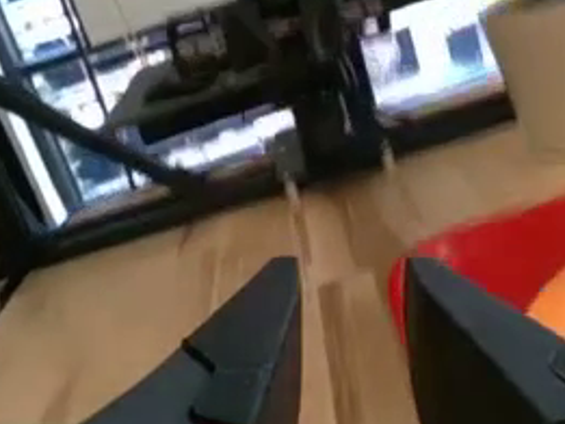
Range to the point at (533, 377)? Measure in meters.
0.068 m

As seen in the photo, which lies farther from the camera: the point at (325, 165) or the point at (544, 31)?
the point at (325, 165)

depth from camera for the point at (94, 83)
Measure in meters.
3.414 m

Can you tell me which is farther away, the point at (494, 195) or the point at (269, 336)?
the point at (494, 195)

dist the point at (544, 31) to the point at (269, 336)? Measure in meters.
0.561 m

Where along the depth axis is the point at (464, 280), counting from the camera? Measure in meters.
0.096 m

